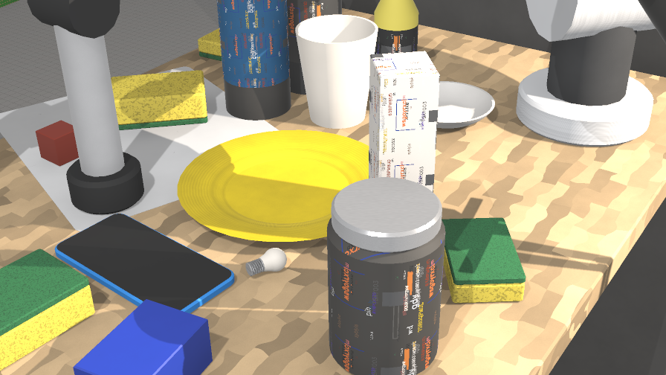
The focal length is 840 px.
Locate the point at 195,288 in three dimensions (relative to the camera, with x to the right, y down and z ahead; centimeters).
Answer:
(-11.0, 8.1, 67.2)

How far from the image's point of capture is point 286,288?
685 millimetres

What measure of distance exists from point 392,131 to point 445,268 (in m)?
0.17

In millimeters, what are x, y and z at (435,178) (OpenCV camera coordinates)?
(102, -9, 834)

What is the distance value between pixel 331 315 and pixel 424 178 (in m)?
0.12

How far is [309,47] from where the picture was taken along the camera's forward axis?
2.880 feet

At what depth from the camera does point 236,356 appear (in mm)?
616

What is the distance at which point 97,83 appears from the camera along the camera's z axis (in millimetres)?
731

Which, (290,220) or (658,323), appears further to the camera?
(658,323)

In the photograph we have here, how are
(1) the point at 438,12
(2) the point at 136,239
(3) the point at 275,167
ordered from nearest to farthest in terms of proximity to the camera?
(2) the point at 136,239
(3) the point at 275,167
(1) the point at 438,12

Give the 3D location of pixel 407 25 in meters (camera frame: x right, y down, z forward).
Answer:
(0.086, -0.186, 0.964)

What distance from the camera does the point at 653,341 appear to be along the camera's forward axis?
121.3cm

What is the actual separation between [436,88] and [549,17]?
0.35m

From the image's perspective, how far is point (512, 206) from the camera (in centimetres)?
78.7

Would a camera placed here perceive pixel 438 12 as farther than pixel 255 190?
Yes

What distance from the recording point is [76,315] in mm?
643

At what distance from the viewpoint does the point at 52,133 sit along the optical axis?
85.7 cm

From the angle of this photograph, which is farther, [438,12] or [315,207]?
[438,12]

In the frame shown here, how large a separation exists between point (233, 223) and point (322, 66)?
0.734 ft

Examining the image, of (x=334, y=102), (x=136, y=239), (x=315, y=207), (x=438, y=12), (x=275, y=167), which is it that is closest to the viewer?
(x=136, y=239)

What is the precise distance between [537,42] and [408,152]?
0.59 m

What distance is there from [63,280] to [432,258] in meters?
0.29

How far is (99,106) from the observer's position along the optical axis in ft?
2.43
